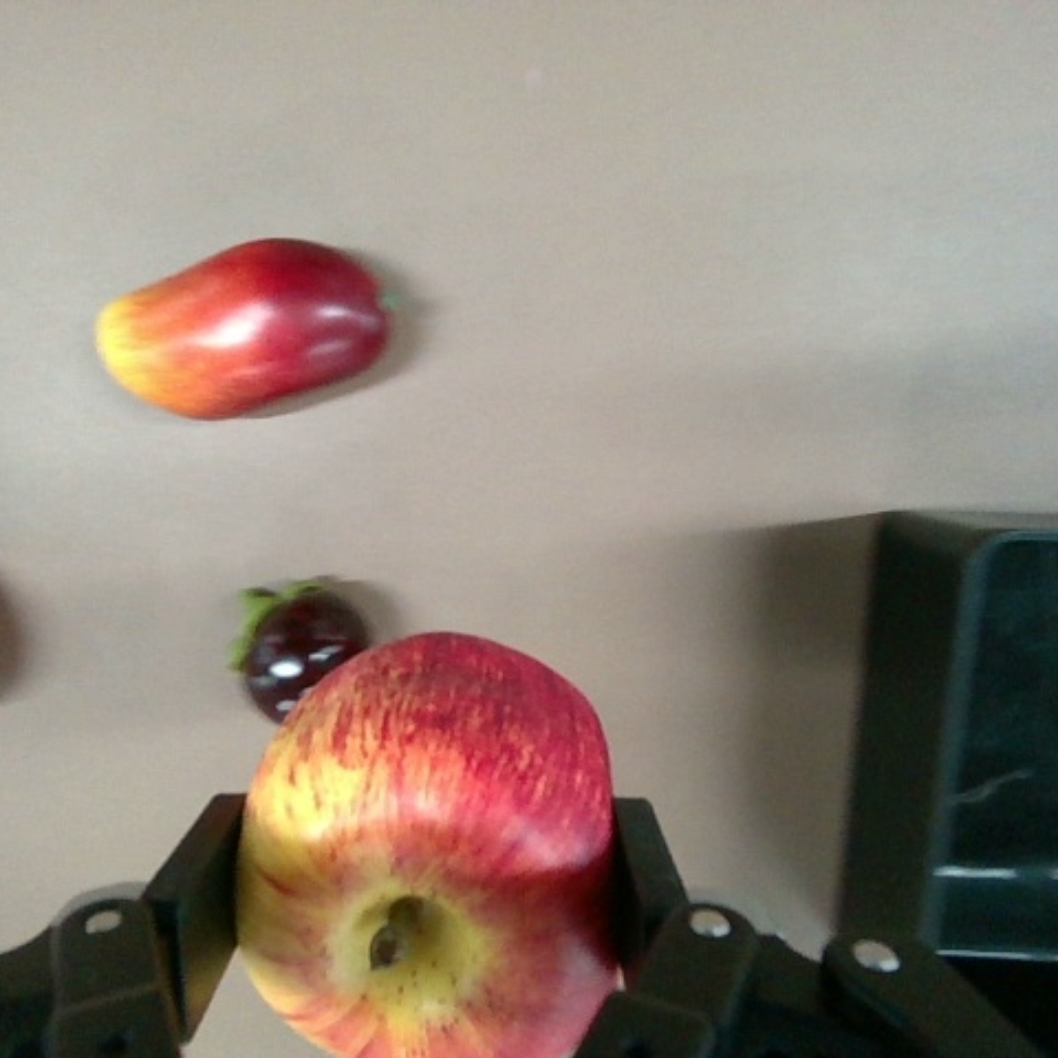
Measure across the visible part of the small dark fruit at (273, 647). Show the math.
Actual size ≈ 5.3 cm
Opposite edges: (240, 676), (335, 594)
Size in the image = √((335 − 240)² + (676 − 594)²) = 125 px
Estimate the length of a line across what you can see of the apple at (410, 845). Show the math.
Actual size ≈ 6.1 cm
Opposite edges: (239, 845), (611, 845)
Size in the image = 611 − 239 = 372 px
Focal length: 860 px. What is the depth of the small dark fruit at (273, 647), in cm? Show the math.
Distance = focal length × actual size / size in the image = 860 × 5.3 / 125 = 36.5 cm
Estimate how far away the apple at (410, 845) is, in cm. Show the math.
Distance = focal length × actual size / size in the image = 860 × 6.1 / 372 = 14.1 cm
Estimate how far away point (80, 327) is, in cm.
38.6
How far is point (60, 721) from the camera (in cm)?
42.6
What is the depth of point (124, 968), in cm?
10.4
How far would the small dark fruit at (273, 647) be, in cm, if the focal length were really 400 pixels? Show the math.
Distance = focal length × actual size / size in the image = 400 × 5.3 / 125 = 17.0 cm
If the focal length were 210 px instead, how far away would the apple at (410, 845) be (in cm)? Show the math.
Distance = focal length × actual size / size in the image = 210 × 6.1 / 372 = 3.4 cm
